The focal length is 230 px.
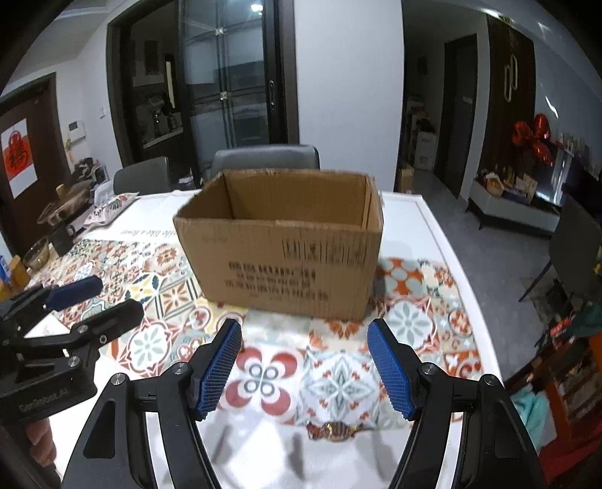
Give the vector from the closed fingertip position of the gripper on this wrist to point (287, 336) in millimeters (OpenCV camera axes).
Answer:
(-23, 63, 157)

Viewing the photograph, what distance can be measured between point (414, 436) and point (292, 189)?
333 mm

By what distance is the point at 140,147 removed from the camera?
1.52m

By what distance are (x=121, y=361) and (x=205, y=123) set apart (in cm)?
158.5

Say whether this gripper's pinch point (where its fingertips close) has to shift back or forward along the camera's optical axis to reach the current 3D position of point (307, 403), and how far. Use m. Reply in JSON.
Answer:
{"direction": "forward", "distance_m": 0.089}

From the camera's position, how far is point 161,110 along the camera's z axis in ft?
7.08

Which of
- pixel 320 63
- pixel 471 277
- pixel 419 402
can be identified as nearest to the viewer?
pixel 419 402

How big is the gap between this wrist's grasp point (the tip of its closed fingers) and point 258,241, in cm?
12.1

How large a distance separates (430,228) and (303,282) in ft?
1.21

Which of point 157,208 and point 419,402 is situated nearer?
point 419,402

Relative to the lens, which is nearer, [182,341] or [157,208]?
[182,341]

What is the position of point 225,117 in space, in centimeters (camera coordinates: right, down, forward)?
(-52.6, -94.4, 127.3)

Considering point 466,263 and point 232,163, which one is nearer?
point 232,163

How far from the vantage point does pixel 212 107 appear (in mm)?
1222

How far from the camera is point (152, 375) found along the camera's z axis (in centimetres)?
23.1

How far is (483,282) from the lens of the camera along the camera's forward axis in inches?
49.74

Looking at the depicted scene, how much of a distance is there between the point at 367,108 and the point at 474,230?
1.53m

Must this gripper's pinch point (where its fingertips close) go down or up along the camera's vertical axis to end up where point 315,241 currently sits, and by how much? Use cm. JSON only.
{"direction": "up", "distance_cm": 5.3}

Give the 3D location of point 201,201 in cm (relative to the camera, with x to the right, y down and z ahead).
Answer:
(-14.1, -7.9, 29.0)

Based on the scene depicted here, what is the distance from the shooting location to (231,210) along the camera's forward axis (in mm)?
379

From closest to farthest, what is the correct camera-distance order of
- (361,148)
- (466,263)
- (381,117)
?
(381,117)
(361,148)
(466,263)

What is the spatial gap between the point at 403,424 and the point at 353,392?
7.1 centimetres

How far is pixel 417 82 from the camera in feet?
8.51

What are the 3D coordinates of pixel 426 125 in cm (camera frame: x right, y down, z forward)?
(180.3, -197.9, 266.6)

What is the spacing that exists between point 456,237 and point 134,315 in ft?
6.89

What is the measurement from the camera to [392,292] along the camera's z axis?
33.5cm

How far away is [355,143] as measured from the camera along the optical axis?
1.20 m
